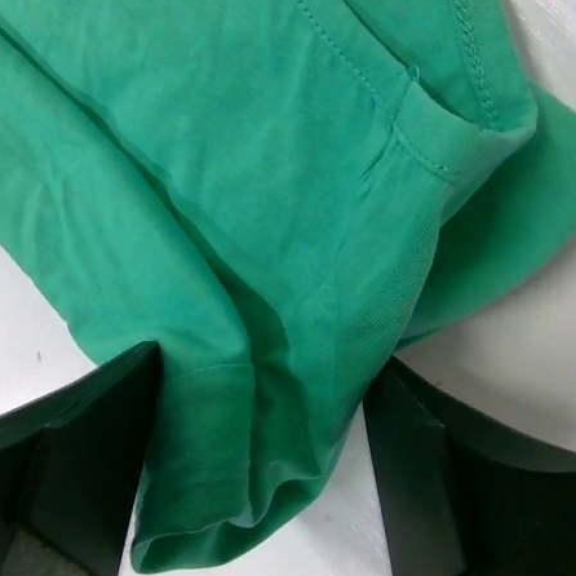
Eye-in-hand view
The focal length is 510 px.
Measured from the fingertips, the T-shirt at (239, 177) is 2 inches away.
